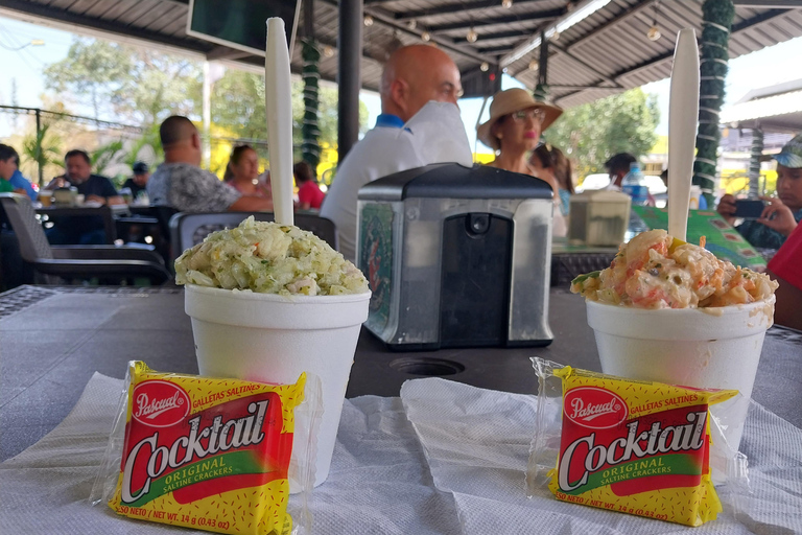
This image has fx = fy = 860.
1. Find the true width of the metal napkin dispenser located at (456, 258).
~150 mm
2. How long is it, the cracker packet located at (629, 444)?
~101 mm
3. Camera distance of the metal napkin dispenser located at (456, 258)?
~649 mm
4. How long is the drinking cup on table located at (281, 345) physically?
~86 mm
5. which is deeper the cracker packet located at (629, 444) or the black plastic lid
the black plastic lid
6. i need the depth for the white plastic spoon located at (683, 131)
~447 mm
